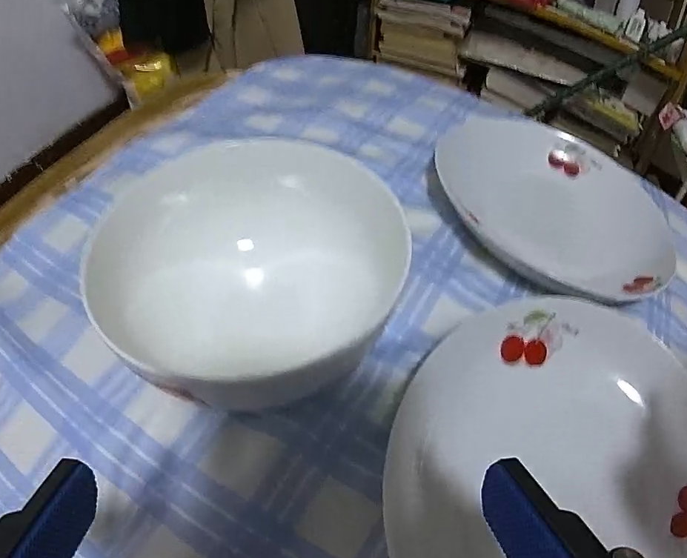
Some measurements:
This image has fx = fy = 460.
Q: Looking at this photo, is the cherry-printed plate @ (x=556, y=479) farther from the camera than the plain white bowl @ (x=245, y=272)? True or false?
A: false
Q: Looking at this photo, is the point at (x=67, y=10) farther from the camera than the point at (x=480, y=40)? True or false?
A: false
Q: Looking at this photo, is the point at (x=204, y=70) farther from the camera than the point at (x=341, y=526)? True or false?
A: true
Q: Looking at this photo, is the point at (x=585, y=541) farther from the camera than the point at (x=264, y=446)? True or false?
A: false
Q: how far is it the cherry-printed plate @ (x=556, y=479) to the plain white bowl @ (x=245, y=272)
Measure in millimetres. Just the number.
A: 190
Q: Calculate the distance from the point at (x=67, y=10) to the point at (x=204, y=70). Measure in millimetres. Just the number.
A: 352
Q: How far does the point at (x=130, y=470) lie from the point of view of this shot (millimetres)? Just the number.
A: 170
